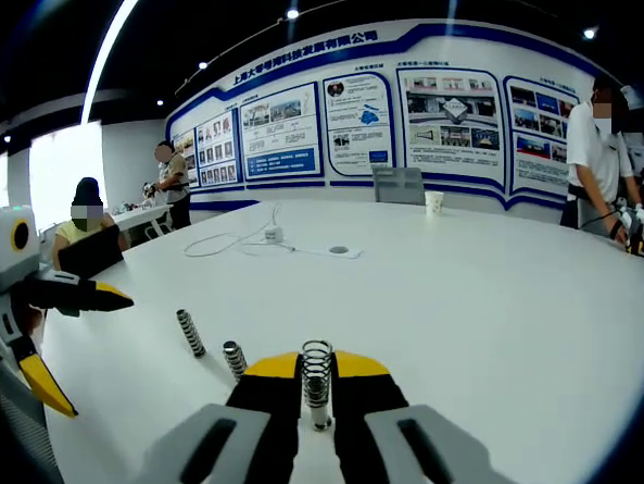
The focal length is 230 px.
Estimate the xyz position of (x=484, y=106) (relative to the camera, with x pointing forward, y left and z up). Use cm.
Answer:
(133.8, -141.7, 118.1)

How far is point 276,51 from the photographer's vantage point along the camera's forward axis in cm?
203.9

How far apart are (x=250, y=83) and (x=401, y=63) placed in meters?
1.902

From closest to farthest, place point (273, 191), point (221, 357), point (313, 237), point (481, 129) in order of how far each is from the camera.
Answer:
point (221, 357)
point (313, 237)
point (481, 129)
point (273, 191)

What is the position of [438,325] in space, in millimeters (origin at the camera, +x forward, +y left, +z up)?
(234, -138, -99)

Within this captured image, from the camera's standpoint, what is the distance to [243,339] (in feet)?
0.773

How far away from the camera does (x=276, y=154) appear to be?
255.3cm

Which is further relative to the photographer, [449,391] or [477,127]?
[477,127]

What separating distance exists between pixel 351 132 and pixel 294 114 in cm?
70.8

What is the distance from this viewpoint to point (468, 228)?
581 mm

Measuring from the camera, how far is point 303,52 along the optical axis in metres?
1.916

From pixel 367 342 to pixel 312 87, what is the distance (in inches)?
99.81

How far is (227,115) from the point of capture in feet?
8.867

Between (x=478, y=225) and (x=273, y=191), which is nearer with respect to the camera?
(x=478, y=225)

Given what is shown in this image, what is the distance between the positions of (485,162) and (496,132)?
12.38 inches

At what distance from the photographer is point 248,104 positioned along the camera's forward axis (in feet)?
8.175

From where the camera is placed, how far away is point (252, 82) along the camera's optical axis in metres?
2.336

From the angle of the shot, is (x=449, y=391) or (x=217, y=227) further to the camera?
(x=217, y=227)

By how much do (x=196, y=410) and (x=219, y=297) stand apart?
0.669 ft

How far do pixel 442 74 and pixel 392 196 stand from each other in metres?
1.281

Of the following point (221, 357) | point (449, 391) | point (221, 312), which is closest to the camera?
point (449, 391)

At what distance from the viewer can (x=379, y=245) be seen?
1.637 feet

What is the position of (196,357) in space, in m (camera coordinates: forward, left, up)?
(0.201, 0.139, -0.127)
